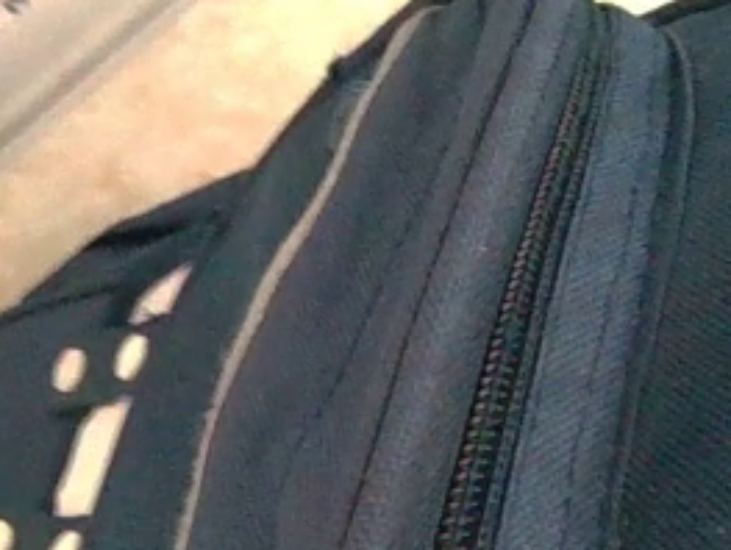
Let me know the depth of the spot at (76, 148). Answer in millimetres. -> roughly 525 millimetres
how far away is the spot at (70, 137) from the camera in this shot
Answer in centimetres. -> roughly 52.9 centimetres
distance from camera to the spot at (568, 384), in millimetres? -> roughly 122 millimetres
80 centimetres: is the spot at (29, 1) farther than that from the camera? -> no
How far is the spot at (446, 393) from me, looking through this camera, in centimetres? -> roughly 11.5 centimetres
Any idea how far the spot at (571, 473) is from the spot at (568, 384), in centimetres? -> roughly 1.0 centimetres
